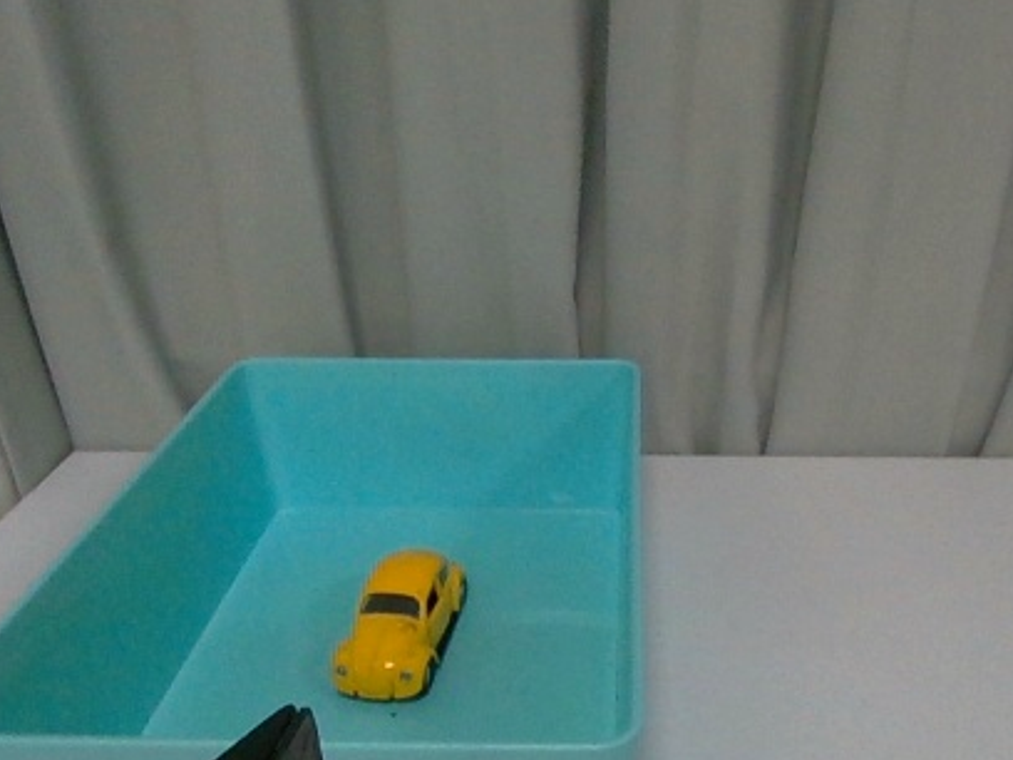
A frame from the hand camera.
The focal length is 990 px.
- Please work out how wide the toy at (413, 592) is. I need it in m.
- The true width of the toy at (413, 592) is 0.044 m.
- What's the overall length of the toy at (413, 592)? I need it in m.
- A ruler laid along the toy at (413, 592) would read about 0.078 m.
